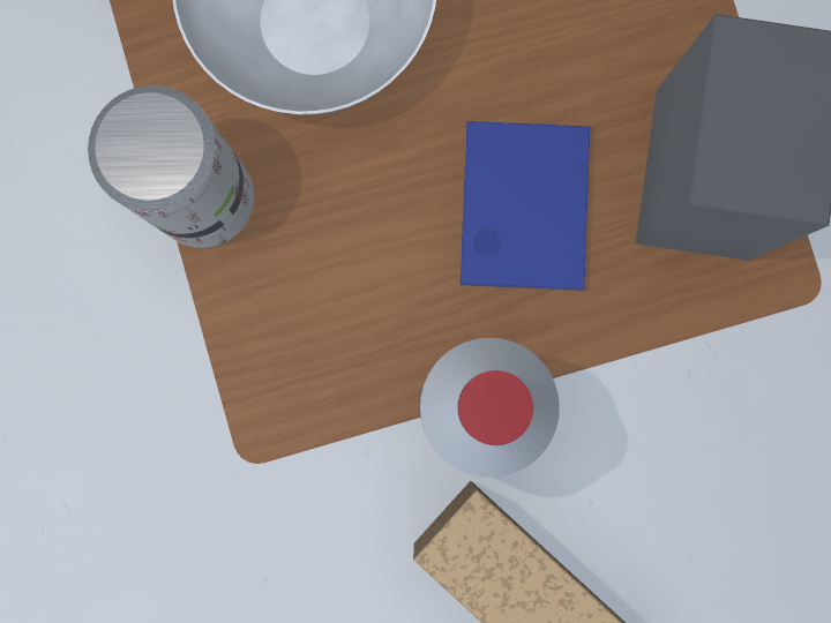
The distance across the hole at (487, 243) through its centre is 1.4 centimeters.
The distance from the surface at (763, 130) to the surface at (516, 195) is 15.3 centimeters.
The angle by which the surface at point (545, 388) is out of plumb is 31°.
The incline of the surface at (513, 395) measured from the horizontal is 0°.
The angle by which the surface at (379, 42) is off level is 52°.
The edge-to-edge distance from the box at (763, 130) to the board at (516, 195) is 2.7 centimeters.
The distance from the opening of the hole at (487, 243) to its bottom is 0.4 centimeters.
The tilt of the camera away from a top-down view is 4°.
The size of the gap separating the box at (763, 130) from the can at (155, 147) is 19.8 centimeters.
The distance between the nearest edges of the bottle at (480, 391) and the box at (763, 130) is 8.6 centimeters.
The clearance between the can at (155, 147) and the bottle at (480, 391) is 12.1 centimeters.
